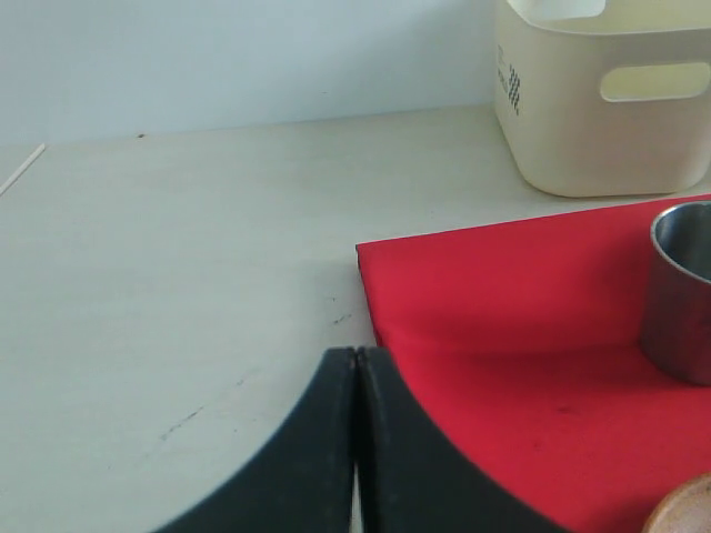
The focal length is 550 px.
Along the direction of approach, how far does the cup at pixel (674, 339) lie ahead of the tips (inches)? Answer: The forward offset of the cup at pixel (674, 339) from the gripper's fingertips along the gripper's axis is 6.3 in.
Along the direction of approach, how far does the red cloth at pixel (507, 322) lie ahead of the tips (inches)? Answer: The forward offset of the red cloth at pixel (507, 322) from the gripper's fingertips along the gripper's axis is 8.2 in.
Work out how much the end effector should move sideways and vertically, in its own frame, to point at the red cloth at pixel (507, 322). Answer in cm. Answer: Aligning the claw with the red cloth at pixel (507, 322) in the gripper frame takes 9.6 cm to the right and 9.9 cm down.
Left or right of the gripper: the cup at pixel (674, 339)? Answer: In the photo, the cup at pixel (674, 339) is found to the right of the gripper.
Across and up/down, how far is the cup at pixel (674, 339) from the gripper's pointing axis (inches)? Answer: The sideways and vertical offset from the gripper's axis to the cup at pixel (674, 339) is 6.8 in to the right and 3.2 in down.
